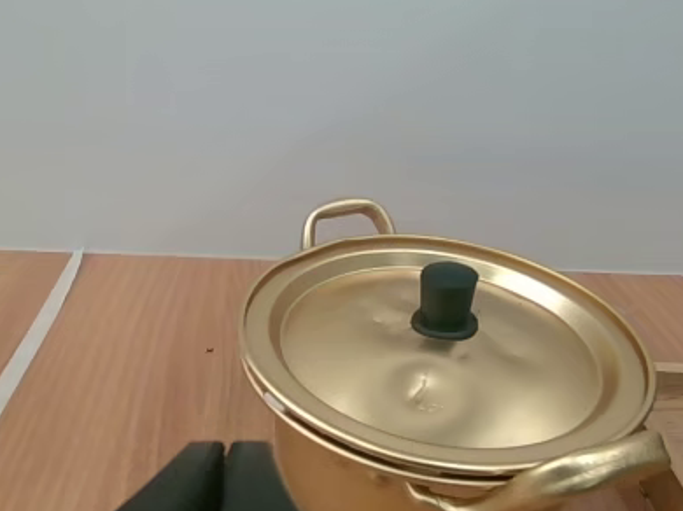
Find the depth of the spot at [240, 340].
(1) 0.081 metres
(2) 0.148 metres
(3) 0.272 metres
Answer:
(3)
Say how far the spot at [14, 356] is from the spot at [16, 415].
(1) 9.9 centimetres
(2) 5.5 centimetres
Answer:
(2)
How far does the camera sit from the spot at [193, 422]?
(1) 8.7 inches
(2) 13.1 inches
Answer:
(2)
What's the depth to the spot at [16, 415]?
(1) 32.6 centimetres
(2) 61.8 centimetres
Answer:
(1)
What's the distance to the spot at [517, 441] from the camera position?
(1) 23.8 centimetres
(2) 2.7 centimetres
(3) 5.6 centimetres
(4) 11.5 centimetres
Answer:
(1)
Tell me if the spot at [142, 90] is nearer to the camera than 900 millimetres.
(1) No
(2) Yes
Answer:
(2)
